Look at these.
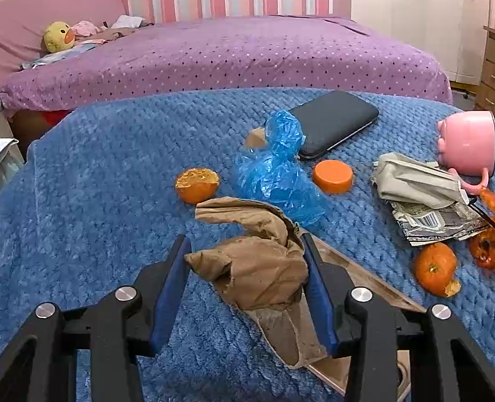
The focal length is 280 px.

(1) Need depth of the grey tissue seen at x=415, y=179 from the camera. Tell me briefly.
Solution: 20.7 centimetres, roughly.
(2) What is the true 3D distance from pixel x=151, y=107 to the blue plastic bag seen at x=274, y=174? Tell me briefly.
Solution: Roughly 28.3 centimetres in a straight line.
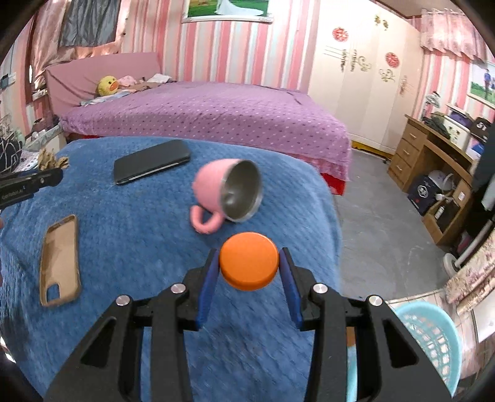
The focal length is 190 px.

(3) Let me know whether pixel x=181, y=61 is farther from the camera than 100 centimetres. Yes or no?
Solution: yes
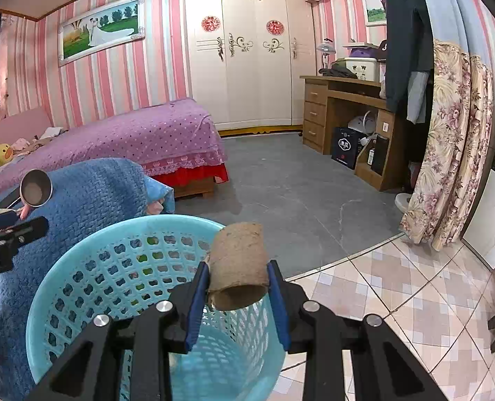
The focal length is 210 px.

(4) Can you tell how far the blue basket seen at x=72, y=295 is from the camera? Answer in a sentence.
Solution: I'd say 17.0 centimetres.
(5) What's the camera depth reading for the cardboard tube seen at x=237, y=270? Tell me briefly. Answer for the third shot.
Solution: Maybe 10.7 centimetres.
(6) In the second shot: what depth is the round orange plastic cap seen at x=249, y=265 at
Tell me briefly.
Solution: Looks like 11.4 centimetres.
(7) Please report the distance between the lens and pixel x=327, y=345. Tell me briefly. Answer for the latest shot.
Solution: Roughly 5.3 centimetres from the viewpoint.
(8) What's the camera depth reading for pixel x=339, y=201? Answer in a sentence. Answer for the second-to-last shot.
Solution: I'd say 118.4 centimetres.
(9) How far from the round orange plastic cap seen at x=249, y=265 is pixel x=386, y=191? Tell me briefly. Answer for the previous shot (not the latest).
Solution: Just about 180.6 centimetres.
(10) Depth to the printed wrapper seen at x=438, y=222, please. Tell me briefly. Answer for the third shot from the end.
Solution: Depth: 19.3 centimetres.
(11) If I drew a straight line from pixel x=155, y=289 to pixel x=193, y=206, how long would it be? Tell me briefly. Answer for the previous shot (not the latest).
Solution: approx 12.2 centimetres
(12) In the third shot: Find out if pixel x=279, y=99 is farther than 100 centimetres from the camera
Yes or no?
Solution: yes
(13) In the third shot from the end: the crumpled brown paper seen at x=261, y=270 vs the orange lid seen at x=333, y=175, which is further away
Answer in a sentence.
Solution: The orange lid is the more distant one.
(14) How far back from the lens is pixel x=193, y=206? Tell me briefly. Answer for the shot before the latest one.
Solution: Somewhere near 25.0 centimetres.
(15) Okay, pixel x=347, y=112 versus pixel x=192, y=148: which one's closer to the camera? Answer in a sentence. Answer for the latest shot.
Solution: The closer one is pixel x=192, y=148.
